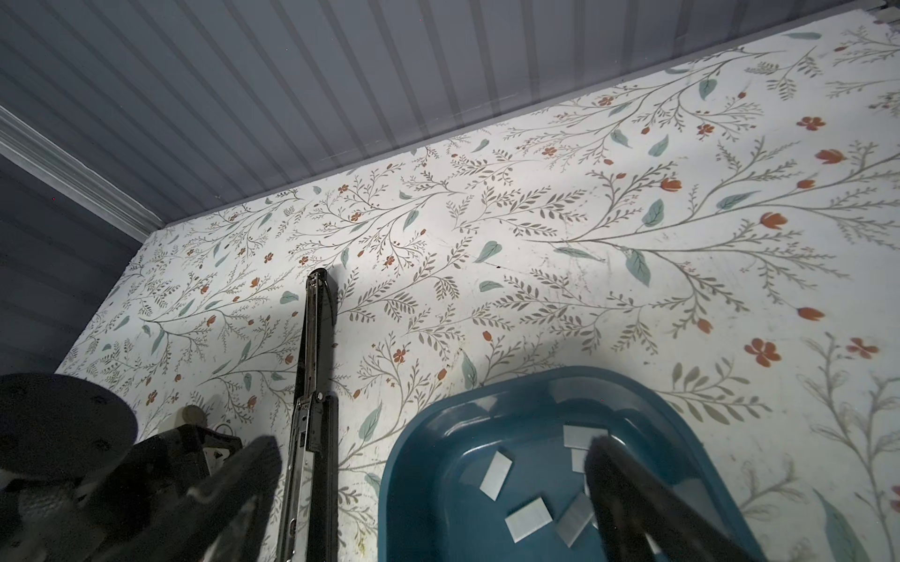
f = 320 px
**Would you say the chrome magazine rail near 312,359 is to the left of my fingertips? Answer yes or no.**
Yes.

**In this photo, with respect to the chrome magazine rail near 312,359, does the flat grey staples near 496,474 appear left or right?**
Right.

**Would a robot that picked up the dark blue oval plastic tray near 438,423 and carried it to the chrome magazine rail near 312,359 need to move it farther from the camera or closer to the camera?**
Farther.

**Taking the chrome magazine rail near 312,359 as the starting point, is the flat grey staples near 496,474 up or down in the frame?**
Down.

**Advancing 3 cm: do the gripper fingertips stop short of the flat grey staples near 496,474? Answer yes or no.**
Yes.

